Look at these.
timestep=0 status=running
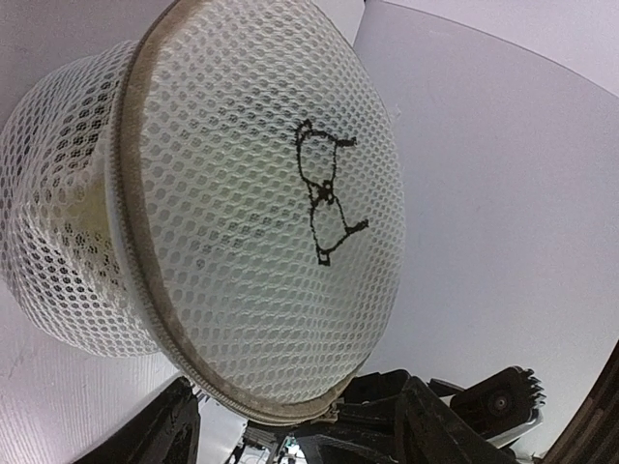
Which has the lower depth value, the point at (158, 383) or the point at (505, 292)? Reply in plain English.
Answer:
Pretty sure it's the point at (158, 383).
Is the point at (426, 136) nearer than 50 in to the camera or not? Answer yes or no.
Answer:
Yes
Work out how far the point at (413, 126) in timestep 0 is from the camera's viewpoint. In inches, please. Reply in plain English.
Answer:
It's 26.9 in away.
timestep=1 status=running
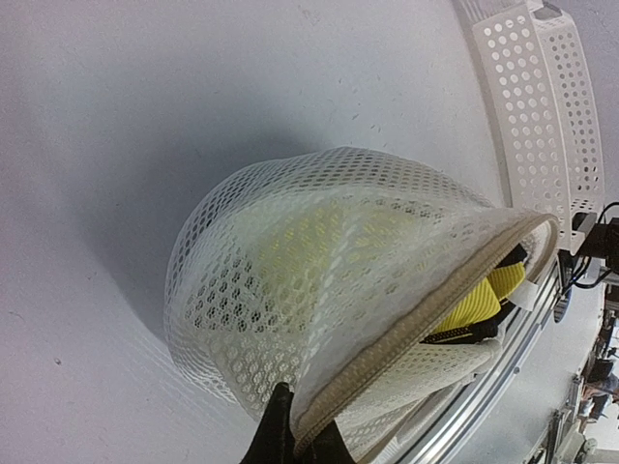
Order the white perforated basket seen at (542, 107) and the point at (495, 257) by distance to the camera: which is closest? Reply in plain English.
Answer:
The point at (495, 257), it seems.
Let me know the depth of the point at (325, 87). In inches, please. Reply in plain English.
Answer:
Roughly 8.9 in.
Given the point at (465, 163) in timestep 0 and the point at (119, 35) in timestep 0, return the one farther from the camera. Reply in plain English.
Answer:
I think the point at (465, 163) in timestep 0.
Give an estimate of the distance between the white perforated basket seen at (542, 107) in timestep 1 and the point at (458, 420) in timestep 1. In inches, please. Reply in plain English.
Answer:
approx 14.8 in
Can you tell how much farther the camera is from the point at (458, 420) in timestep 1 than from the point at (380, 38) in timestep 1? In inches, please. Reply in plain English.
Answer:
3.5 in.
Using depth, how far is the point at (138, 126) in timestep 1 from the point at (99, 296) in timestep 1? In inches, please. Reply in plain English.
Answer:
approx 4.1 in
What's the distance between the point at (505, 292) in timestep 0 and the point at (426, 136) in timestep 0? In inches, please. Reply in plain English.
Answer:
I get 16.1 in.
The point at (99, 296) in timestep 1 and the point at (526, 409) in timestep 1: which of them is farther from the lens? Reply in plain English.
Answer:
It would be the point at (526, 409) in timestep 1.
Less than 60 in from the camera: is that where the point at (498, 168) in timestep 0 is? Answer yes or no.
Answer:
Yes
